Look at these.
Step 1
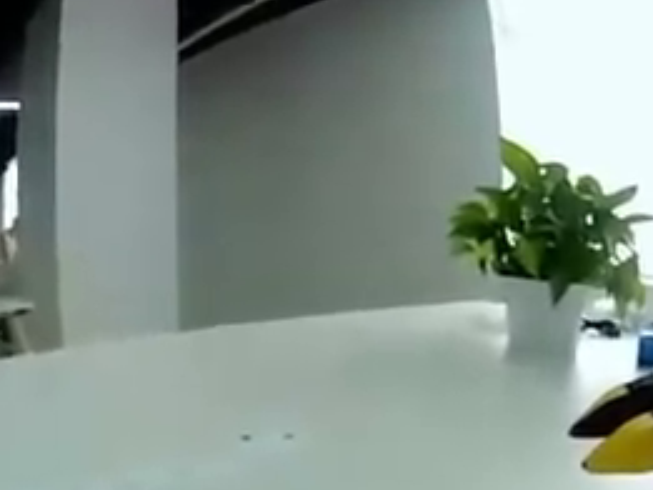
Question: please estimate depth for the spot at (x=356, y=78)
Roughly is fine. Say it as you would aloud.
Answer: Two hundred seventy-one centimetres.

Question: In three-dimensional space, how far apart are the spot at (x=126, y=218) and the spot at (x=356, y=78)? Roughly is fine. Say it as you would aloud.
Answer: One hundred thirty-seven centimetres.

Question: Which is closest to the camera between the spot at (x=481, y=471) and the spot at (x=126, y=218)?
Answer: The spot at (x=481, y=471).

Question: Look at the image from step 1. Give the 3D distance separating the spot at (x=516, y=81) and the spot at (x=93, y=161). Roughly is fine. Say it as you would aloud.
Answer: Two hundred three centimetres.

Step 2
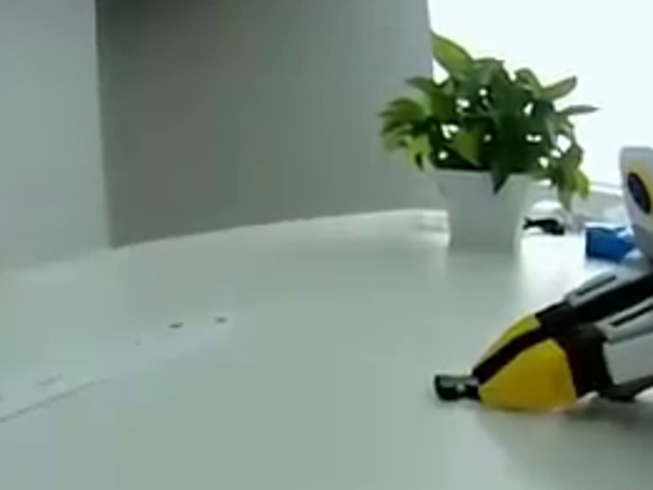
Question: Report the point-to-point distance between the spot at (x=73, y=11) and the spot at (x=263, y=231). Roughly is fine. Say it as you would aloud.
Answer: Two hundred two centimetres.

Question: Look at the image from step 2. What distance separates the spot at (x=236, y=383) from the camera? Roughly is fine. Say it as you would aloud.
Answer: Twenty-nine centimetres.

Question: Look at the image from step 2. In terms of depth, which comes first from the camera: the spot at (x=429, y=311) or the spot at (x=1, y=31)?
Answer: The spot at (x=429, y=311).

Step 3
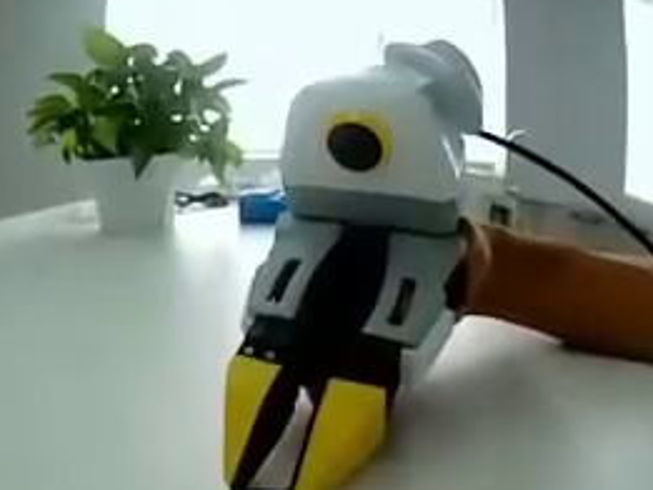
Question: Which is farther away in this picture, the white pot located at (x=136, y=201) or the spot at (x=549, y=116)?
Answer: The spot at (x=549, y=116).

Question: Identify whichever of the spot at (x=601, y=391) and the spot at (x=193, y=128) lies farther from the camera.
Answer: The spot at (x=193, y=128).

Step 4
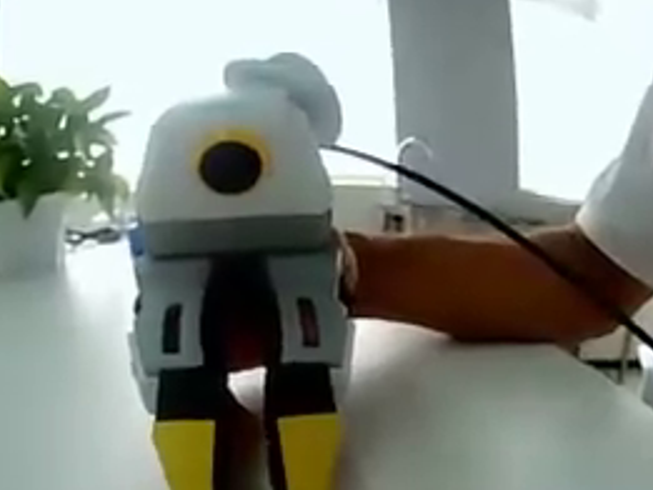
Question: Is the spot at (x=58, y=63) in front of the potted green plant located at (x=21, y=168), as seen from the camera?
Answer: No.

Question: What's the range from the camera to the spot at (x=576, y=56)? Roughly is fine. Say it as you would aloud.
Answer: Two hundred thirty-eight centimetres.

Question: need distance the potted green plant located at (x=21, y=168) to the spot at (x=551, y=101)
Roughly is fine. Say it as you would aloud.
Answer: Two hundred thirty-seven centimetres.

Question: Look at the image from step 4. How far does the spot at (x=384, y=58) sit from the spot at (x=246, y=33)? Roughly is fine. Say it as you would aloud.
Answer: Sixty-one centimetres.

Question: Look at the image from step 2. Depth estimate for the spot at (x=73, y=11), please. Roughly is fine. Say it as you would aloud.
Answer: Two hundred twenty-eight centimetres.

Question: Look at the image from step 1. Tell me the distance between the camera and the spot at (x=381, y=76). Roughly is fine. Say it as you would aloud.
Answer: Two hundred sixty-two centimetres.

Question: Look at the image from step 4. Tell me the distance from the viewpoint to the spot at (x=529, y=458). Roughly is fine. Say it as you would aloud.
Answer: Twenty-one centimetres.

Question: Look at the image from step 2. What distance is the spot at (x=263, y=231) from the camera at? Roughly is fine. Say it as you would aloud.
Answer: One hundred seven centimetres.

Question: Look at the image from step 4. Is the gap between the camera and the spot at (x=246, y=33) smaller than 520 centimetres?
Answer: Yes.

